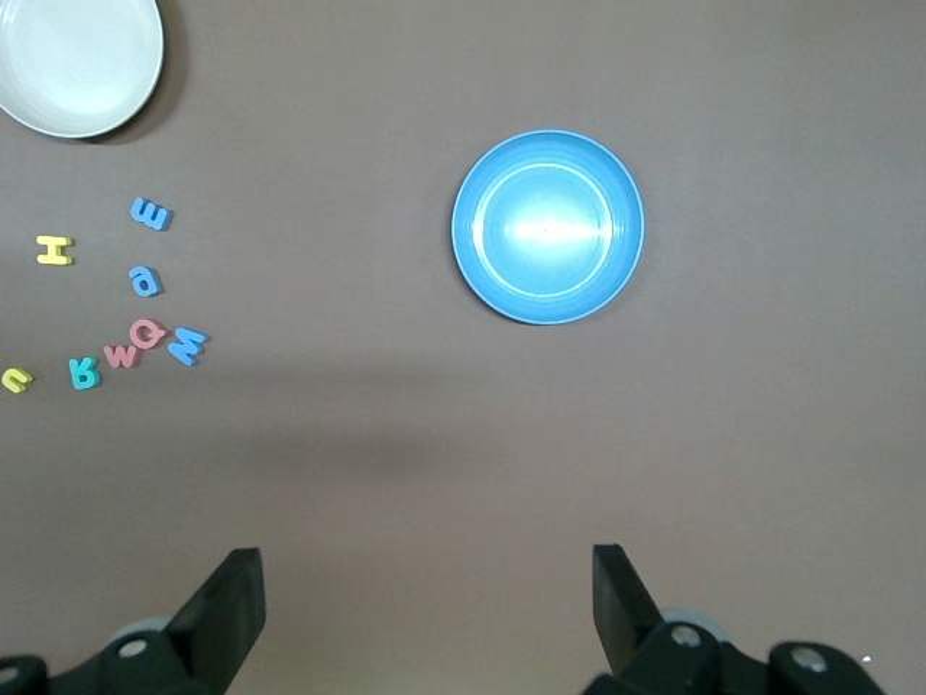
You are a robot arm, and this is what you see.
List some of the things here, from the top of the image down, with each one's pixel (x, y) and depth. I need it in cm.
- white plate: [74, 68]; 58.0 cm
- blue letter: [145, 212]; 59.4 cm
- blue plate: [547, 226]; 59.4 cm
- yellow letter: [55, 245]; 59.9 cm
- blue letter: [146, 284]; 60.6 cm
- pink letter: [145, 335]; 61.4 cm
- blue letter: [190, 340]; 61.0 cm
- pink letter: [117, 356]; 61.4 cm
- blue letter: [83, 372]; 61.5 cm

